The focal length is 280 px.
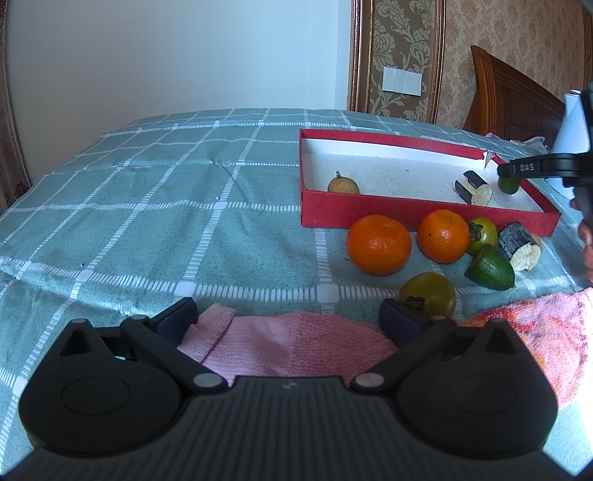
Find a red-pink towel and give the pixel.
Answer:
[537, 326]

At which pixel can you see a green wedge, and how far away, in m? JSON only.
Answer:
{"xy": [490, 267], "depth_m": 0.158}

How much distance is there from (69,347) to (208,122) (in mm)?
527

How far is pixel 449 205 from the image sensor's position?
200 mm

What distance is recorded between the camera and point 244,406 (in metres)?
0.05

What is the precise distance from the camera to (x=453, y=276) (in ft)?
0.60

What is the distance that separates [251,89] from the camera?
31.98 inches

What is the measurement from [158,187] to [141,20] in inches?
29.82

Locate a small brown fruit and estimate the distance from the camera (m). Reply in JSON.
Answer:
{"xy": [343, 184], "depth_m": 0.236}

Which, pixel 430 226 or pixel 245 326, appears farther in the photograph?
pixel 430 226

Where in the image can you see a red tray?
(370, 209)

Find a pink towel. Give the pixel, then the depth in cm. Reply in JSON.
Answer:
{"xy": [289, 348], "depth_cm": 11.8}

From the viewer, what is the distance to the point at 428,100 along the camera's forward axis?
876 millimetres

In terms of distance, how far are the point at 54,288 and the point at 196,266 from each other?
0.404 ft

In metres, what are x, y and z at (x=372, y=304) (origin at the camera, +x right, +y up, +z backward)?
(0.050, -0.043, -0.158)

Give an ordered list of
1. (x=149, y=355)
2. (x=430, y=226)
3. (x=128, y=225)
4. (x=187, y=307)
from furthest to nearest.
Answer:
(x=128, y=225), (x=430, y=226), (x=187, y=307), (x=149, y=355)

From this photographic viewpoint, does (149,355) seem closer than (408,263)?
Yes

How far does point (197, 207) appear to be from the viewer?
251mm

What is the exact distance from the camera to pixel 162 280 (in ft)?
0.56

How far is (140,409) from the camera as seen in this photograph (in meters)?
0.04

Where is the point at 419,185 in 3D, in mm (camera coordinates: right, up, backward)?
(156, 58, -299)

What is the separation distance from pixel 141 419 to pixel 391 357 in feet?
0.22
